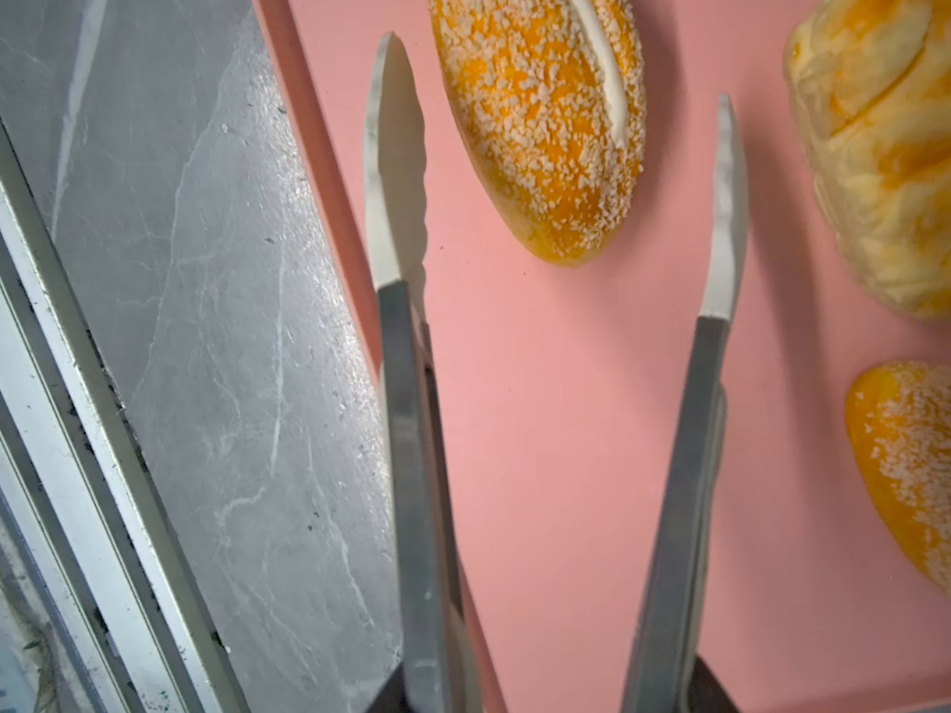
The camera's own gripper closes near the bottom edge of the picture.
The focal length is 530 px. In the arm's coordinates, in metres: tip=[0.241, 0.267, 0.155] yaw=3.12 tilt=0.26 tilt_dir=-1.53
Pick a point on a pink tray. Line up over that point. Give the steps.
Pink tray: at (573, 417)
Going straight down, the gripper lands at: (546, 434)
Offset right in the picture ≈ 0.012 m
Offset up in the picture ≈ 0.006 m
Picture right, in the arm's axes = (cos(yaw), sin(yaw)) = (cos(3.12), sin(3.12)) = (-1.000, 0.022)
Picture up, in the arm's axes = (-sin(yaw), cos(yaw)) = (-0.022, -1.000)
Move = offset right * picture right + offset up * picture up = 0.012 * (-1.000, 0.022) + 0.006 * (-0.022, -1.000) = (-0.012, -0.006) m
New position = tip + move = (0.241, 0.267) + (-0.012, -0.006) = (0.229, 0.261) m
Length of the move = sqrt((-0.012)^2 + (-0.006)^2) = 0.013 m
Lined up before moving (within 0.02 m)? 0.013 < 0.02, so yes
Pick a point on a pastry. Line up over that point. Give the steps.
Pastry: at (923, 147)
Going straight down, the gripper lands at: (546, 434)
Offset right in the picture ≈ 0.117 m
Offset up in the picture ≈ 0.102 m
Picture right, in the arm's axes = (cos(yaw), sin(yaw)) = (cos(3.12), sin(3.12)) = (-1.000, 0.022)
Picture up, in the arm's axes = (-sin(yaw), cos(yaw)) = (-0.022, -1.000)
Move = offset right * picture right + offset up * picture up = 0.117 * (-1.000, 0.022) + 0.102 * (-0.022, -1.000) = (-0.119, -0.099) m
New position = tip + move = (0.241, 0.267) + (-0.119, -0.099) = (0.122, 0.168) m
Length of the move = sqrt((-0.119)^2 + (-0.099)^2) = 0.155 m
Lined up before moving (within 0.02 m)? 0.155 >= 0.02, so no
